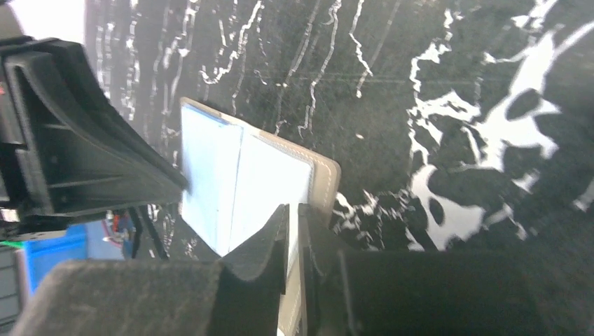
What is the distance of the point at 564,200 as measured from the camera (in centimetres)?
8.3

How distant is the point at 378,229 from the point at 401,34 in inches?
3.05

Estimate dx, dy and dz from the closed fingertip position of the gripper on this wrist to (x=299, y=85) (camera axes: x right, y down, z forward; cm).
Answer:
(0.3, -6.2, 0.4)

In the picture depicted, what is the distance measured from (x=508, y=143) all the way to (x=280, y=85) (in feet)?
0.358

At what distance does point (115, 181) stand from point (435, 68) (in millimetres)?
205

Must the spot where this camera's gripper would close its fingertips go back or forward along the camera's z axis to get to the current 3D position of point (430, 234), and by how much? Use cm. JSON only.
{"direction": "back", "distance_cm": 3.7}

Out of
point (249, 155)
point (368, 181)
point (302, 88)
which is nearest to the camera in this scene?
point (368, 181)

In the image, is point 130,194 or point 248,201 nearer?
point 248,201

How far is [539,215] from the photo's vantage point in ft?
0.288

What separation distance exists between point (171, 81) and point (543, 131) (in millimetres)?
267

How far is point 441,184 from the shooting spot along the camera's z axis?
0.107m

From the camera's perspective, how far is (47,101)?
0.528 feet

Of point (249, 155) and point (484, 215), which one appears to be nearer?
point (484, 215)

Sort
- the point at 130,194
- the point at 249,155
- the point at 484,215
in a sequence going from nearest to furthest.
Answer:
the point at 484,215, the point at 249,155, the point at 130,194

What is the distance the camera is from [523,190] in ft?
0.294

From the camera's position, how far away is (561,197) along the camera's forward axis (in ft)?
0.275

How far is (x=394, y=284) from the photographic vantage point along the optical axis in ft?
0.105

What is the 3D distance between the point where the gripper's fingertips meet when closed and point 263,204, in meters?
0.033

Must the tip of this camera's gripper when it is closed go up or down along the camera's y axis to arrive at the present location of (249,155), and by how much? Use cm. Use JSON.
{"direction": "up", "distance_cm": 2.8}

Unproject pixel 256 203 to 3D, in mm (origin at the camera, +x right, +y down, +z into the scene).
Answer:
(-25, 19, 182)

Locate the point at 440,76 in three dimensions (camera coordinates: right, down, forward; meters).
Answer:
(0.049, -0.032, 0.103)

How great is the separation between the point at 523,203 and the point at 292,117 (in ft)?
0.347

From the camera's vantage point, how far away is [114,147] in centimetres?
19.4

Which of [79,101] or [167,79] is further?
[167,79]

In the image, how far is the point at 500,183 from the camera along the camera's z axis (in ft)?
0.309

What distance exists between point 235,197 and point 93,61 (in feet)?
1.480

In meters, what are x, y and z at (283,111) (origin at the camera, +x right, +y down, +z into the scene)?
(-0.008, -0.032, 0.164)
